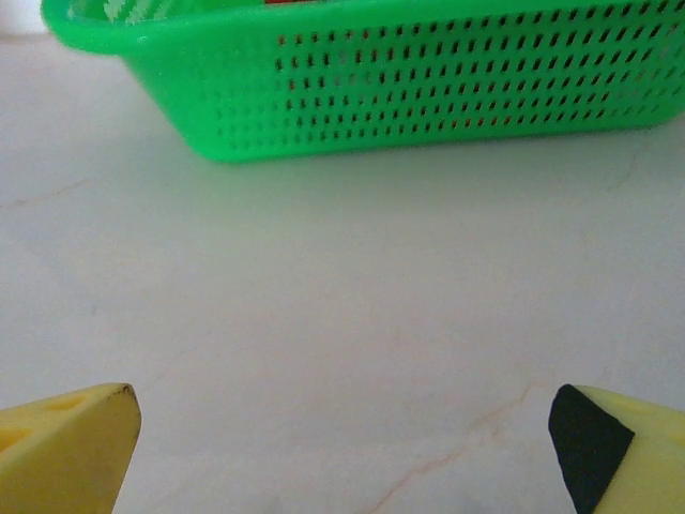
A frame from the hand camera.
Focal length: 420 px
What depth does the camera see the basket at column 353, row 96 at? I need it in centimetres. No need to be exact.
20
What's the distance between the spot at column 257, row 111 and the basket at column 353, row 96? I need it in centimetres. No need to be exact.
5
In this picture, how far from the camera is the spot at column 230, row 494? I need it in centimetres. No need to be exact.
15
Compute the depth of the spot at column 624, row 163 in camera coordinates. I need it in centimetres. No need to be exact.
23
